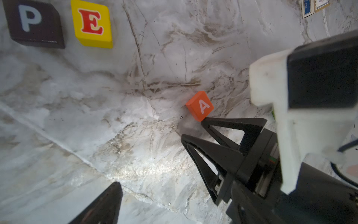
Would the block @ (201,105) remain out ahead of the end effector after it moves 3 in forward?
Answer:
Yes
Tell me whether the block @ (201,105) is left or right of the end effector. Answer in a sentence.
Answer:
Relative to the end effector, the block @ (201,105) falls on the right.
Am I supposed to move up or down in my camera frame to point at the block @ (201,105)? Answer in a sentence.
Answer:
To point straight at the block @ (201,105), the robot's hand shifts in its camera picture up.
